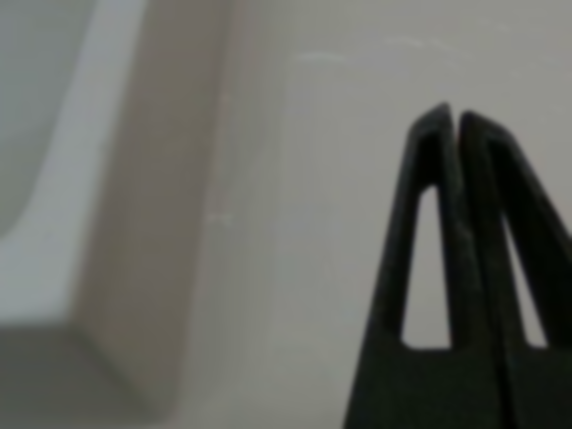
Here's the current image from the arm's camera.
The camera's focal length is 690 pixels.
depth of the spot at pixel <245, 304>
~21.3 centimeters
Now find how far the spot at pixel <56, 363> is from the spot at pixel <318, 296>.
~7.3 centimeters
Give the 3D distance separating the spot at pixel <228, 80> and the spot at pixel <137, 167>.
~8.5 centimeters
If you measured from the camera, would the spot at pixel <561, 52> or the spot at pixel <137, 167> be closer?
the spot at pixel <137, 167>
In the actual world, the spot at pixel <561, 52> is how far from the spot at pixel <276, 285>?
~13.4 centimeters
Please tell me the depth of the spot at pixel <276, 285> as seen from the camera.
~21.4 centimeters
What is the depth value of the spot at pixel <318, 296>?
~21.0 centimeters
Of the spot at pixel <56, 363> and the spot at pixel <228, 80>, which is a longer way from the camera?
the spot at pixel <228, 80>
